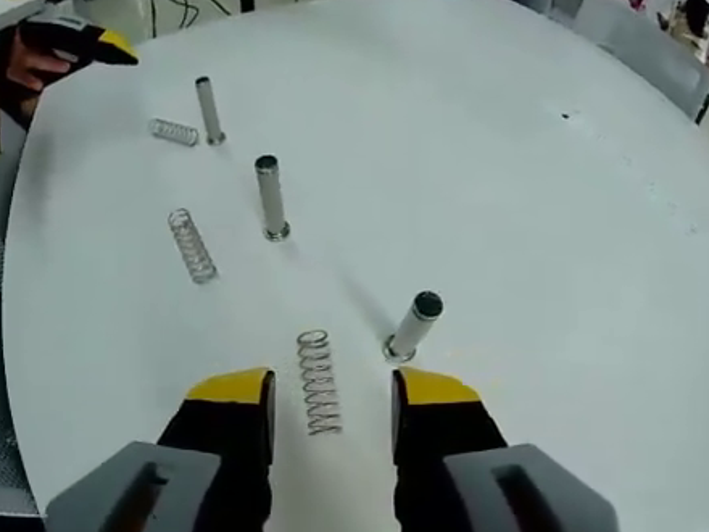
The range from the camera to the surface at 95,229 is 0.19 metres.
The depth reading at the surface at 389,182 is 0.24 metres.
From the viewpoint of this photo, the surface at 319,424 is 0.15 metres away.
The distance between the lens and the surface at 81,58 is 0.19 metres.
